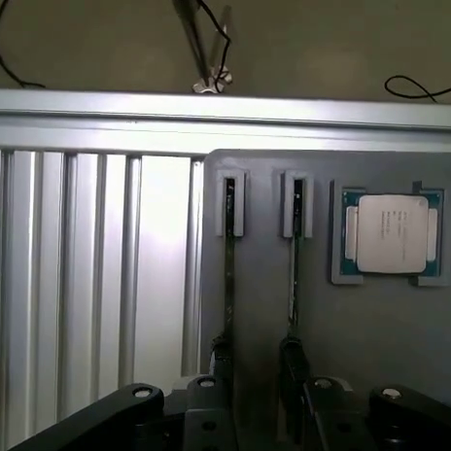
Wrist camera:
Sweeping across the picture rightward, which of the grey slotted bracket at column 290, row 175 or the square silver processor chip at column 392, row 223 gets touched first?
the grey slotted bracket
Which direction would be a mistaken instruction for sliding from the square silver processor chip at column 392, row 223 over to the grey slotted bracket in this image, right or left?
right
